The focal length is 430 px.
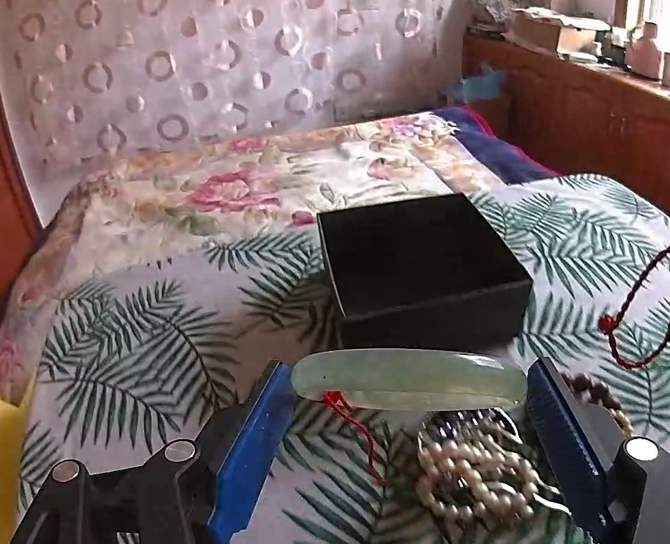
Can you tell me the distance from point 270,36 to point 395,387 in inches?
81.55

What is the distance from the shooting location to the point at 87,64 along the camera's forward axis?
1.59m

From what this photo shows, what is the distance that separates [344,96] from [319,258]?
6.211ft

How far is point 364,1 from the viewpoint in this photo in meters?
1.77

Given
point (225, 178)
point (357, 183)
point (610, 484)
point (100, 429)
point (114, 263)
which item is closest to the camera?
point (610, 484)

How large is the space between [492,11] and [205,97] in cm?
150.1

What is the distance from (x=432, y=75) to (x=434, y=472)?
2.24 metres

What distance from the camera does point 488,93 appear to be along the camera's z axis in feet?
5.74

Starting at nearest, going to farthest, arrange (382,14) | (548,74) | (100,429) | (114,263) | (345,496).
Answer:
(345,496)
(100,429)
(114,263)
(548,74)
(382,14)

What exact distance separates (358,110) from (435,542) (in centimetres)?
216.9

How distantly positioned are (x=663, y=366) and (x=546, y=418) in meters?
0.24

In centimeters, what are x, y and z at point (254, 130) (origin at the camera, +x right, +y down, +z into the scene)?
(-42.6, -70.4, 204.6)

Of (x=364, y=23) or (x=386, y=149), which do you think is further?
(x=364, y=23)

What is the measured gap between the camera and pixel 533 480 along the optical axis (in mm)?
183

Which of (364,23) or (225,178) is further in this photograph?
(364,23)

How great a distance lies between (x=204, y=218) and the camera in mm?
1021

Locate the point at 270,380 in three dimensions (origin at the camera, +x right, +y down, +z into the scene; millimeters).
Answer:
(-17, 28, 106)

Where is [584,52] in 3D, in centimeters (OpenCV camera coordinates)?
(104.8, -97.0, 142.9)

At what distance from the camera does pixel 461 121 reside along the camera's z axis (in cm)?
141.2

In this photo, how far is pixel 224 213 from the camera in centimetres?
103.6

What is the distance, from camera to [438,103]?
2053 mm

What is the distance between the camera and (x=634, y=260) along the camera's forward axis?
0.34 metres

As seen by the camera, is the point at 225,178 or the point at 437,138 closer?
the point at 225,178
